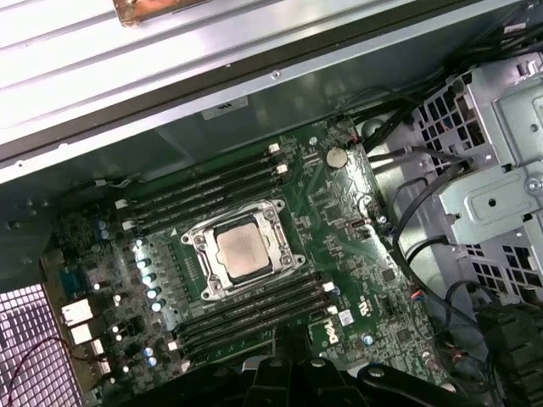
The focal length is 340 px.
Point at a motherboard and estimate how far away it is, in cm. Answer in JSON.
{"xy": [180, 273], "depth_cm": 31.6}
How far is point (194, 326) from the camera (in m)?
0.313
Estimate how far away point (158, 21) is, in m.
0.349
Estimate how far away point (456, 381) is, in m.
0.317
